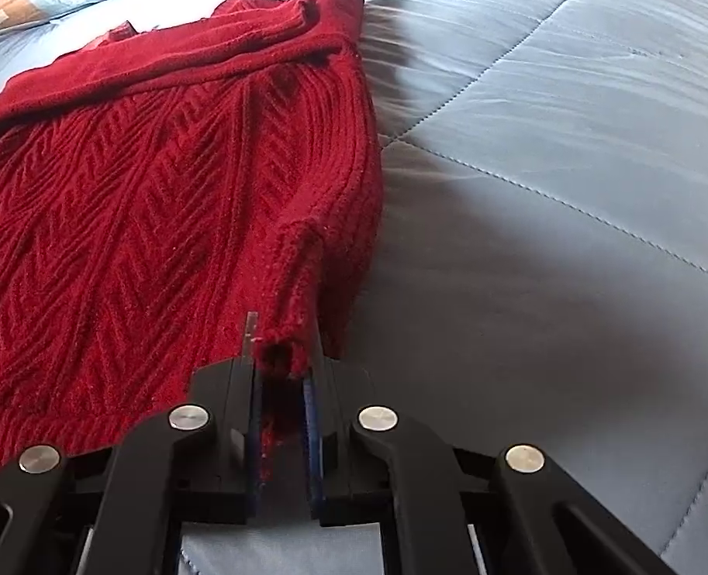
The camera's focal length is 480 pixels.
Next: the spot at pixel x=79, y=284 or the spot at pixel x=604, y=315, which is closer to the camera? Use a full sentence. Of the two, the spot at pixel x=79, y=284 and the spot at pixel x=604, y=315, the one nearest the camera is the spot at pixel x=604, y=315.
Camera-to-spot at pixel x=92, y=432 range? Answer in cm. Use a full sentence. The spot at pixel x=92, y=432 has a depth from the camera of 18.2 cm.
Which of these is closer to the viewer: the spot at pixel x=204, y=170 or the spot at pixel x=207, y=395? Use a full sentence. Between the spot at pixel x=204, y=170 and the spot at pixel x=207, y=395, the one more in the foreground is the spot at pixel x=207, y=395.
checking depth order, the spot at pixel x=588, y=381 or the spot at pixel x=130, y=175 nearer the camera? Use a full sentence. Looking at the spot at pixel x=588, y=381 and the spot at pixel x=130, y=175, the camera sits closer to the spot at pixel x=588, y=381.
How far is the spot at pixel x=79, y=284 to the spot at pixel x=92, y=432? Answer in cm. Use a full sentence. The spot at pixel x=79, y=284 and the spot at pixel x=92, y=432 are 9.5 cm apart.
